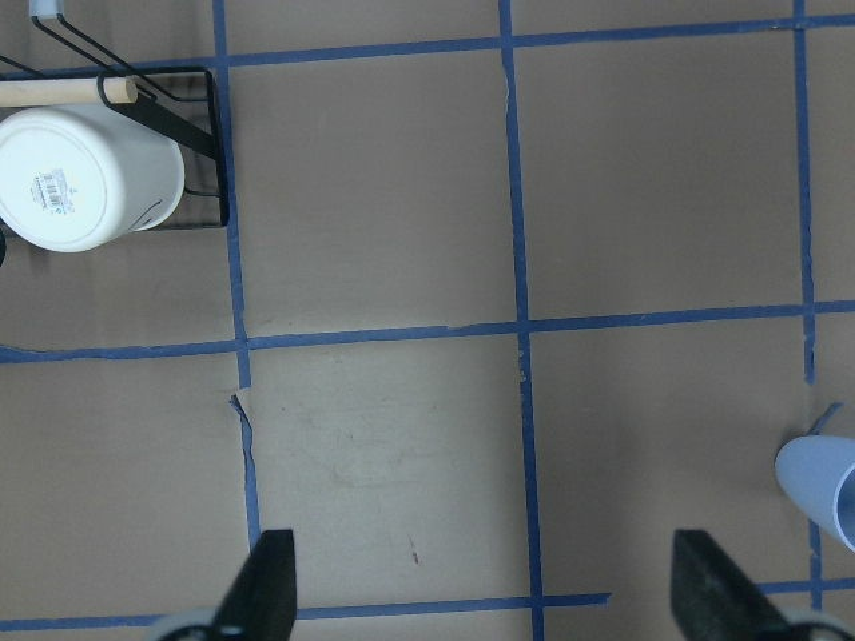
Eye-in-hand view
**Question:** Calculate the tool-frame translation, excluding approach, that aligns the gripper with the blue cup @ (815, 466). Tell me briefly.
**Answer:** Go 273 mm right and 81 mm down.

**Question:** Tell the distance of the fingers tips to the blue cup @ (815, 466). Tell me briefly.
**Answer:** I estimate 407 mm.

